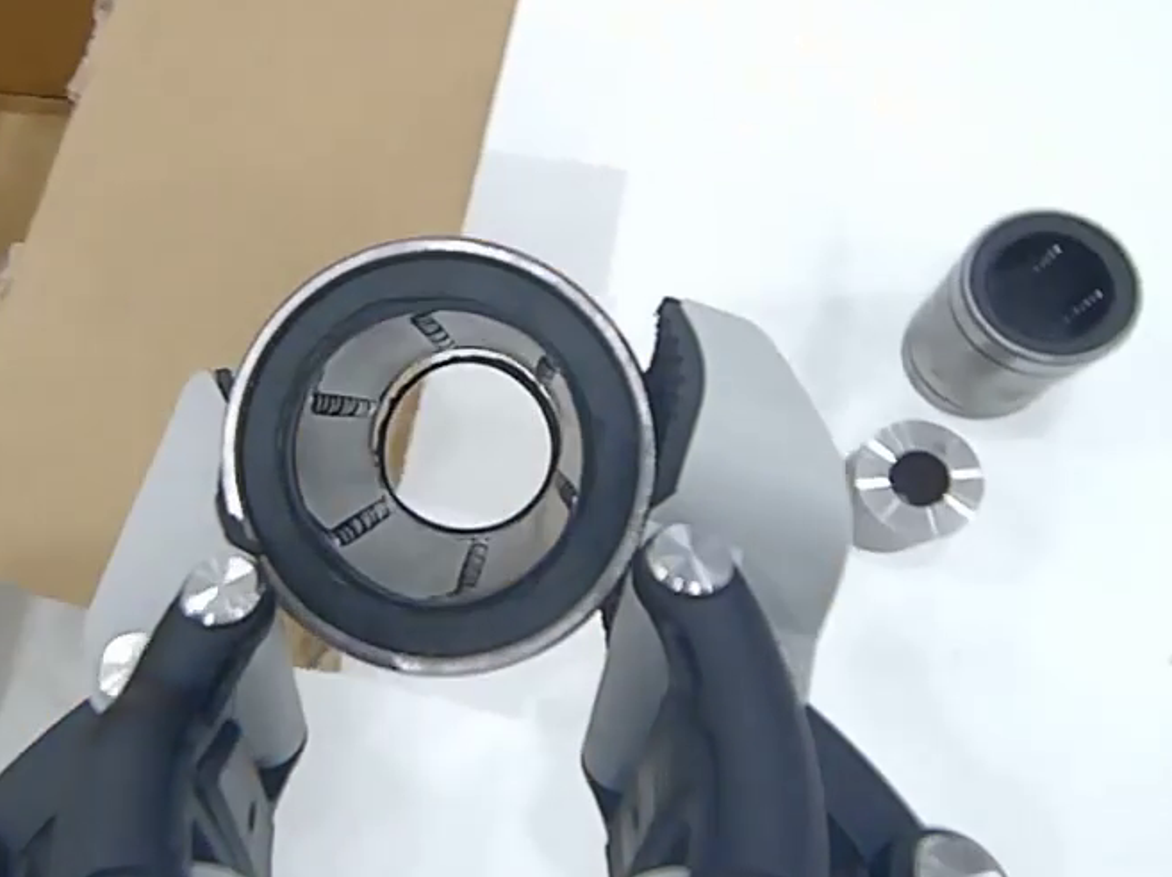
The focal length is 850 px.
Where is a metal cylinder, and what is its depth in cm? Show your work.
Pixel: (1039, 295)
Opposite edges: (912, 380), (1120, 242)
Span in the image = √((1120 - 912)² + (380 - 242)²) = 250 px
Physical span ≈ 7.9 cm
Distance = focal length × physical span / span in the image = 850 × 7.9 / 250 = 26.9 cm
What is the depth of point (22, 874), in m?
0.073
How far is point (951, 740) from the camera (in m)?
0.282
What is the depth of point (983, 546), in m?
0.297
